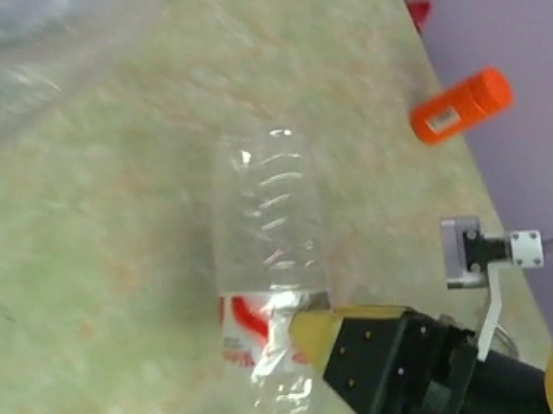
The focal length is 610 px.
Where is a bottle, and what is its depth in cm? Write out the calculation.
Pixel: (476, 100)
Edges: (415, 133), (507, 82)
Apparent size = √((507 − 415)² + (133 − 82)²) = 105 px
True size ≈ 11.8 cm
Distance = focal length × true size ÷ apparent size = 610 × 11.8 ÷ 105 = 68.6 cm
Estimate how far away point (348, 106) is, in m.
0.687
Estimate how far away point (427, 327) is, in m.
0.333
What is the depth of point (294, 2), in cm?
71.7
